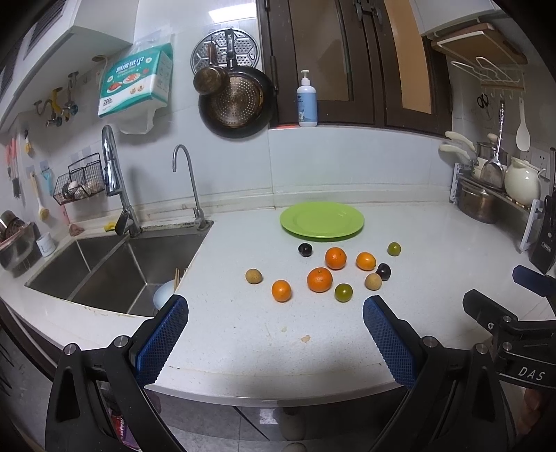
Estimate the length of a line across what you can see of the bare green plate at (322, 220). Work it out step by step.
Real span ≈ 21.6 cm
Edge pixels: (279, 221), (364, 221)
Apparent span = 364 − 279 = 85 px
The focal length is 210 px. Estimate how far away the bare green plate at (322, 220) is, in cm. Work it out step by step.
Depth = focal length × real span / apparent span = 210 × 21.6 / 85 = 53.4 cm
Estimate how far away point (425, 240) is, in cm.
43.3
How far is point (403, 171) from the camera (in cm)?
62.2
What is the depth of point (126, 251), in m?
0.600
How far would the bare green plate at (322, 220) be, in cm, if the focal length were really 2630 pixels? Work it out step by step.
Depth = focal length × real span / apparent span = 2630 × 21.6 / 85 = 668.3 cm
